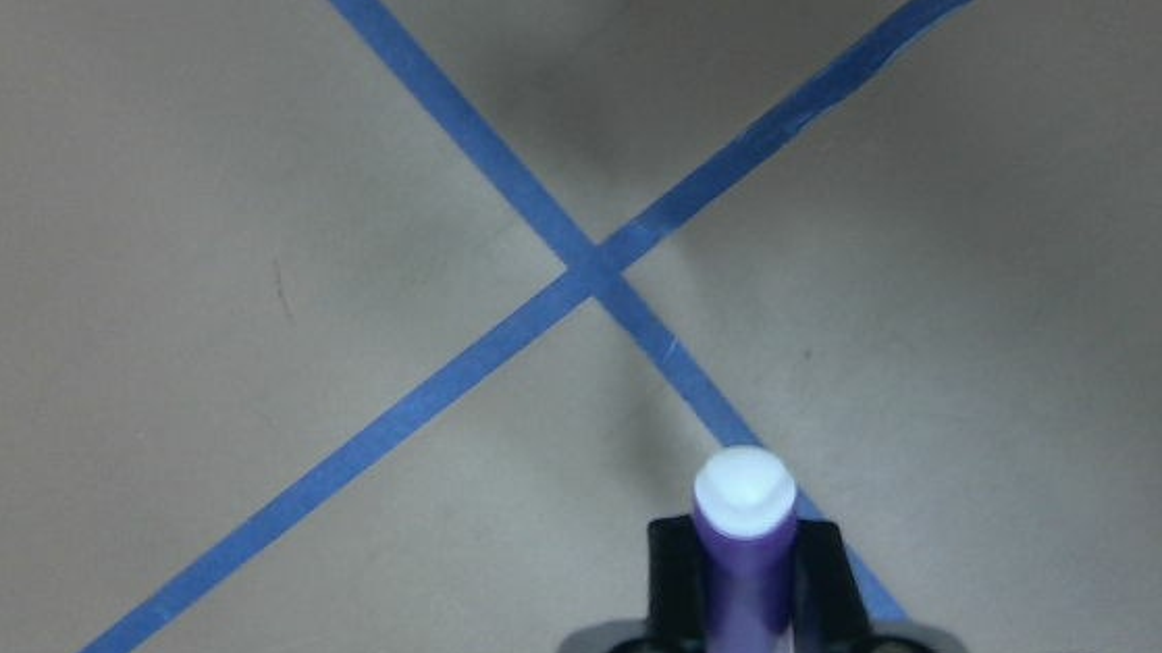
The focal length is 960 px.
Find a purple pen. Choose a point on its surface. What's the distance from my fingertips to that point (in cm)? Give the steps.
Where the fingertips would meet: at (743, 580), depth ≈ 16.0 cm
Purple pen: at (743, 485), depth ≈ 14.8 cm
Forward = object depth - fingertip depth = 14.8 - 16.0 = -1.2 cm
Right of the fingertips ≈ -0.1 cm
Down from the fingertips ≈ -1.9 cm
Total distance = √(forward² + right² + down²) = √((-1.2)² + (-0.1)² + (-1.9)²) = 2.2 cm
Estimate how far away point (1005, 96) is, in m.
0.258
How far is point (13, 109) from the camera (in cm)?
25.0
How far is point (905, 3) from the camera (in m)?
0.250
